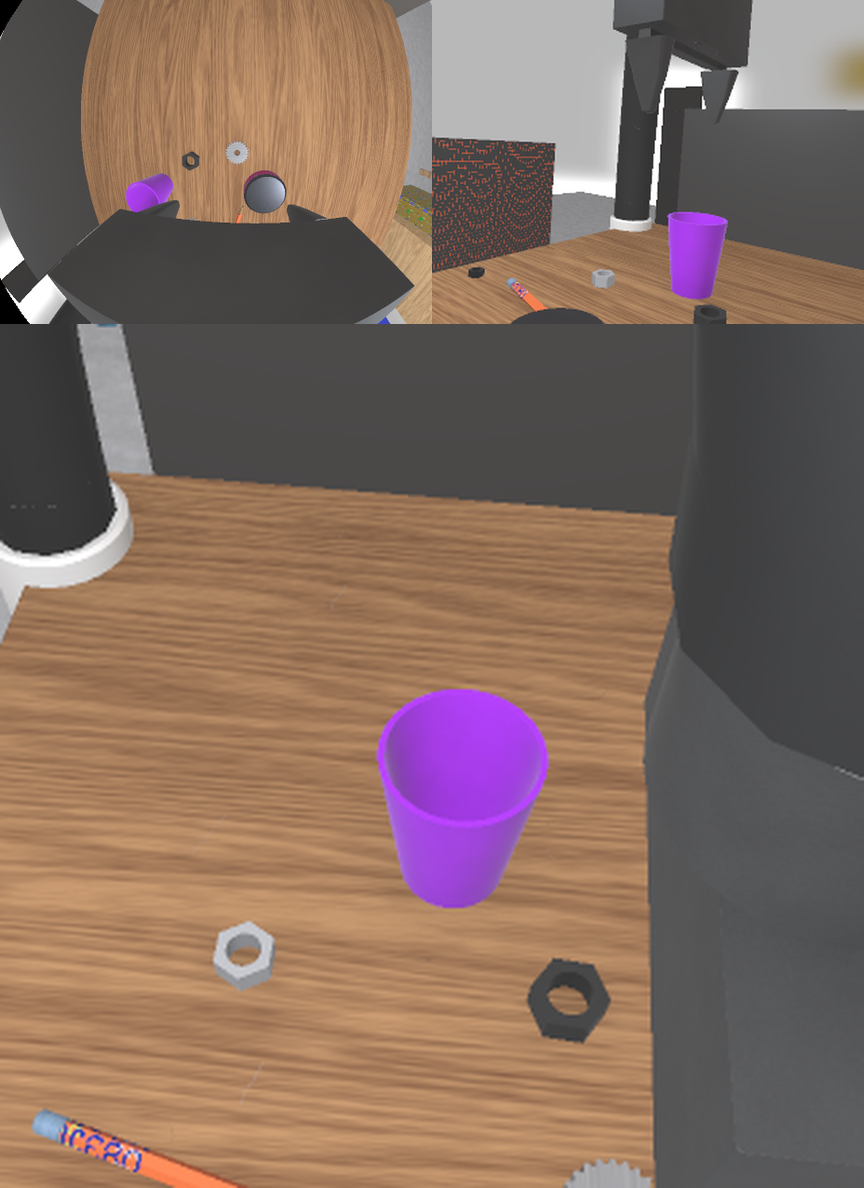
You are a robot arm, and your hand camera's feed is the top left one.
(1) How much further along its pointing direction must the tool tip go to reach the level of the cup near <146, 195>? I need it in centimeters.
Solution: 16.4 cm
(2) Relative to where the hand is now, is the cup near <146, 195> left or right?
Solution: left
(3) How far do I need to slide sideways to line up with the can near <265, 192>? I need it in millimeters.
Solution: right: 57 mm
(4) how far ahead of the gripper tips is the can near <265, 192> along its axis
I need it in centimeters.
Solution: 16.8 cm
